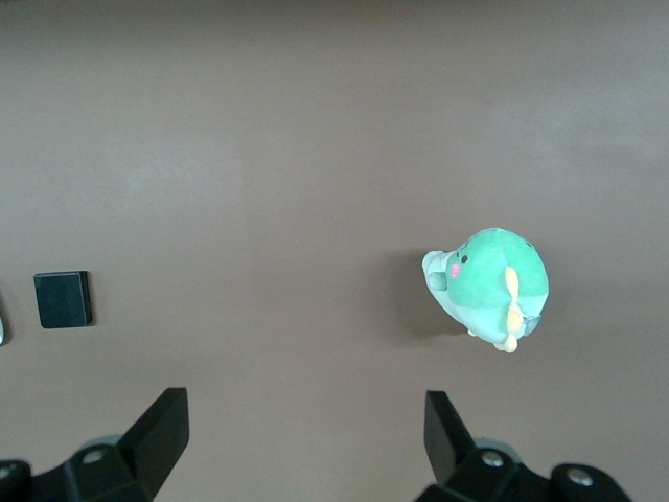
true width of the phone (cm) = 8
